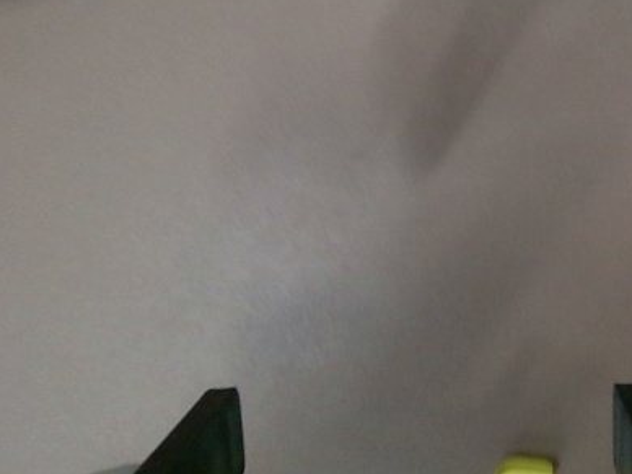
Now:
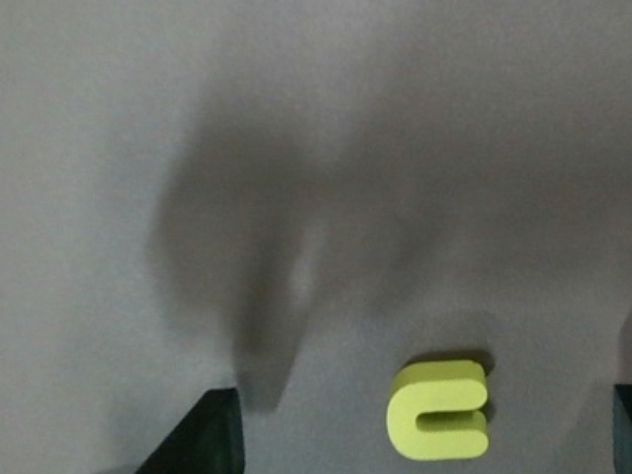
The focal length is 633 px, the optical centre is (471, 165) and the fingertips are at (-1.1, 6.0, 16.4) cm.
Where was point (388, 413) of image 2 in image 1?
out of view
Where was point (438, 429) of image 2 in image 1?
out of view
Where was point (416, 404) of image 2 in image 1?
out of view
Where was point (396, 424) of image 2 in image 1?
out of view
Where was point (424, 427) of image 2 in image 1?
out of view
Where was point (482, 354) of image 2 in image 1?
[553, 456]
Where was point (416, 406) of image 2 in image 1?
out of view
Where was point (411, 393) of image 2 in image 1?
out of view
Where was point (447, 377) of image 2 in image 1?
[530, 468]
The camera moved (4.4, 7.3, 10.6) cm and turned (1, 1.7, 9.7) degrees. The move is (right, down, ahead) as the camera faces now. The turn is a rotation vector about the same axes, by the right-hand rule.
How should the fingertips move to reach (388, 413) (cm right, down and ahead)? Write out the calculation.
Match in image 1: out of view, so can't triangulate
Estimated depth: about 14.9 cm
Right of the camera = (x - centre x) * depth / focal length = (388 - 471) * 14.9 / 633 = -2.0 cm
Down from the camera = (y - centre y) * depth / focal length = (413 - 165) * 14.9 / 633 = 5.8 cm
Offset = (right, down, depth) - fingertips = (-2.0, 5.8, 14.9) - (-1.1, 6.0, 16.4) = (-0.9, -0.2, -1.5) cm
Between the fingers? yes
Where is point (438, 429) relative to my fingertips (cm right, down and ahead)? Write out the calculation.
Match in image 1: out of view, so can't triangulate
Estimated depth: about 15.1 cm
Right of the camera = (x - centre x) * depth / focal length = (438 - 471) * 15.1 / 633 = -0.8 cm
Down from the camera = (y - centre y) * depth / focal length = (429 - 165) * 15.1 / 633 = 6.3 cm
Offset = (right, down, depth) - fingertips = (-0.8, 6.3, 15.1) - (-1.1, 6.0, 16.4) = (0.3, 0.3, -1.3) cm
Between the fingers? yes
